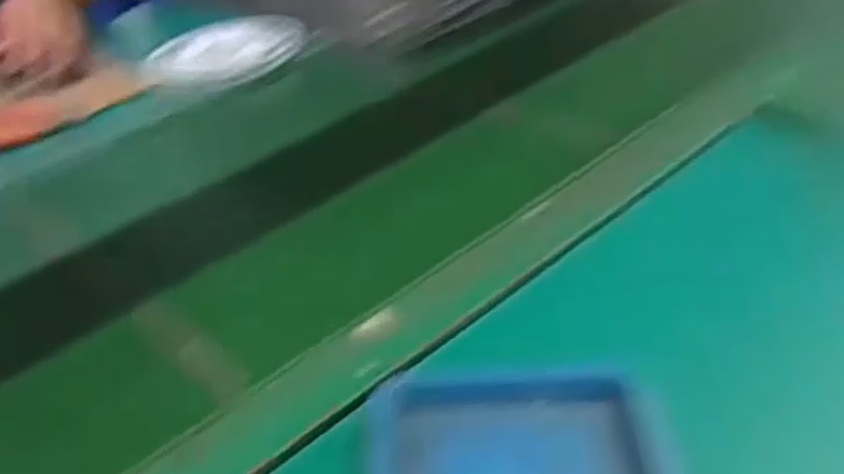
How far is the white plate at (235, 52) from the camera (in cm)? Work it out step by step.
Opposite edges: (145, 73), (308, 32)
Real span ≈ 20.4 cm
Span in the image = √((308 − 145)² + (73 − 32)²) = 168 px
Focal length ≈ 830 px
Distance from the camera = focal length × real span / span in the image = 830 × 20.4 / 168 = 100.8 cm
